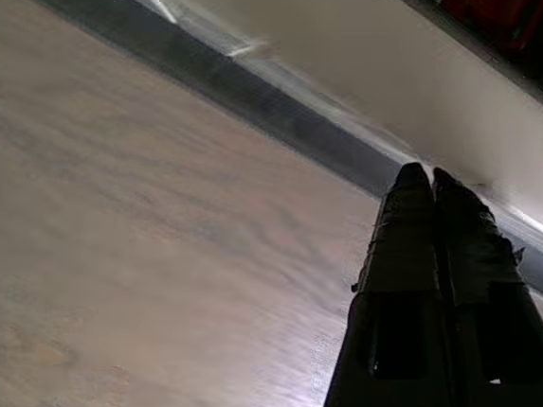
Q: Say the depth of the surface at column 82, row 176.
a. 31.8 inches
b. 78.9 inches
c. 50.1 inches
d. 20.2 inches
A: d.
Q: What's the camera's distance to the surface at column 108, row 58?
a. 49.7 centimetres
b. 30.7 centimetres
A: a.
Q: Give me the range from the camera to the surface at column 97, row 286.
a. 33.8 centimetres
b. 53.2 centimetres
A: b.
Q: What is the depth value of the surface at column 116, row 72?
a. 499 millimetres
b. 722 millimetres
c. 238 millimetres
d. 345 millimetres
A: a.
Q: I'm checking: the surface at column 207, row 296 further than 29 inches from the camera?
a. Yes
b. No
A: b.
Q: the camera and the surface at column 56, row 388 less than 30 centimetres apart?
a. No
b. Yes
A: a.
